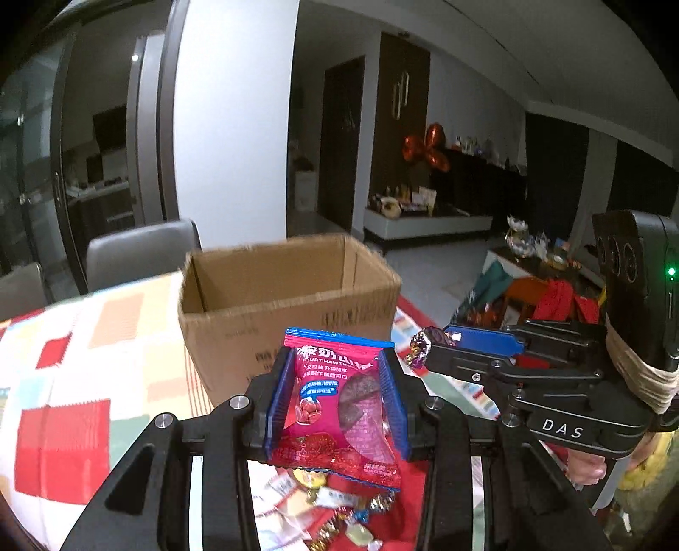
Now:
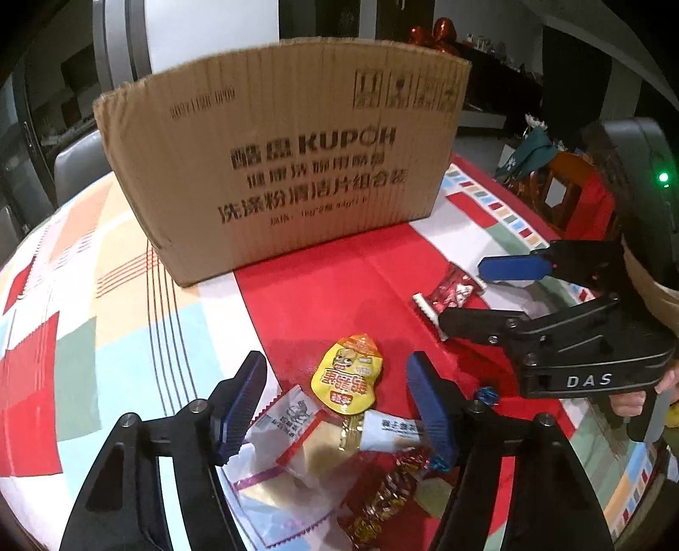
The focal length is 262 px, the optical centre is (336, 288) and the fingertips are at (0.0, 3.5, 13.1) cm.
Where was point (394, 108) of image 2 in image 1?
[346, 326]
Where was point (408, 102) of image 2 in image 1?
[355, 321]
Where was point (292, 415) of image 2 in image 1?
[282, 486]
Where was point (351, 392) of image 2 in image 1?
[313, 477]
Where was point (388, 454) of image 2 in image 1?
[331, 509]
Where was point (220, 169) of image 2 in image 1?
[249, 361]
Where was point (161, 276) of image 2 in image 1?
[201, 398]
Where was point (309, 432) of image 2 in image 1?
[290, 494]
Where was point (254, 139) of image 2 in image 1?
[268, 348]
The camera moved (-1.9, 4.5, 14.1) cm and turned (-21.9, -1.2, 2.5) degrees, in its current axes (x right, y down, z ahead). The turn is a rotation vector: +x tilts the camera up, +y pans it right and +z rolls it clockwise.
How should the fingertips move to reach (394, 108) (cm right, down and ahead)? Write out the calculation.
In image 1: (346, 326)
Lens distortion: too large to triangulate
Estimated depth ≈ 12.9 cm
Right of the camera ≈ 3.5 cm
Down from the camera ≈ -11.0 cm
From the fingertips = (right, down, depth) - fingertips = (3.5, -11.0, 12.9) - (0.0, 3.5, 13.1) = (3.5, -14.5, -0.2) cm
Between the fingers? no
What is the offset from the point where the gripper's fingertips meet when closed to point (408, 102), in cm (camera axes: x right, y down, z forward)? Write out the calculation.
In image 1: (355, 321)
Lens distortion: too large to triangulate
Estimated depth ≈ 12.9 cm
Right of the camera ≈ 4.5 cm
Down from the camera ≈ -11.6 cm
From the fingertips = (right, down, depth) - fingertips = (4.5, -11.6, 12.9) - (0.0, 3.5, 13.1) = (4.5, -15.1, -0.2) cm
Between the fingers? no
